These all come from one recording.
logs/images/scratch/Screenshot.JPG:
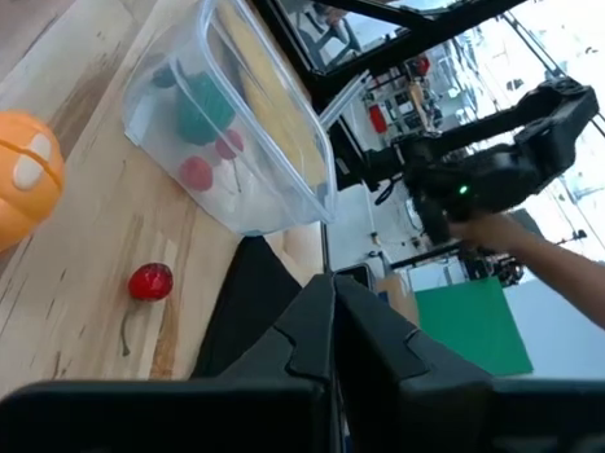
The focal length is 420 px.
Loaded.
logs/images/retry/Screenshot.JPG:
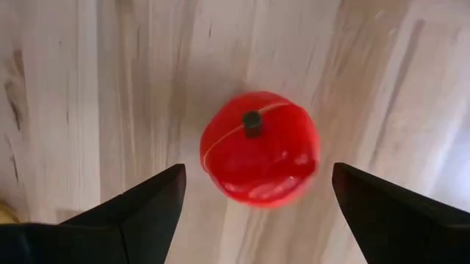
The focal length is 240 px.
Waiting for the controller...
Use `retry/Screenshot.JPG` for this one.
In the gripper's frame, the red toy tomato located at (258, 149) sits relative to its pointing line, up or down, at 0.6 inches up.
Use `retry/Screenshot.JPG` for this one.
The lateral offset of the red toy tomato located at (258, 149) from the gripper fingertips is 0.1 inches left.
